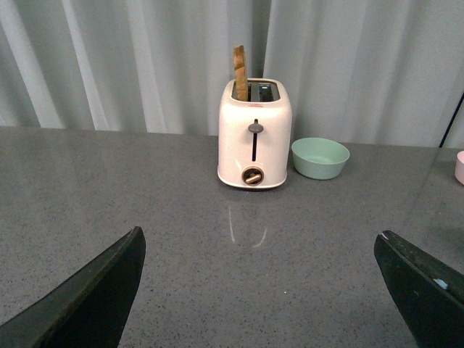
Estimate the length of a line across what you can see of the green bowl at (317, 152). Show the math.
True span ≈ 11.2 cm
Edges: (293, 158), (348, 158)
Span in pixels = 348 - 293 = 55 px
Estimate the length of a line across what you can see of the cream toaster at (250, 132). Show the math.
True span ≈ 12.5 cm
Edges: (218, 131), (290, 135)
Span in pixels = √((290 - 218)² + (135 - 131)²) = 72 px
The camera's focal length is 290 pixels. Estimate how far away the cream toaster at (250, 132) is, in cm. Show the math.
Depth = focal length · true span / span in pixels = 290 · 12.5 / 72 = 50.3 cm
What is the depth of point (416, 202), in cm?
53.7
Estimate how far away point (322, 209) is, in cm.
51.1
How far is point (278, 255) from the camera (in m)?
0.418
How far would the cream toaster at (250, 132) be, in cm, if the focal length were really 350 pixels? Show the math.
Depth = focal length · true span / span in pixels = 350 · 12.5 / 72 = 60.8 cm
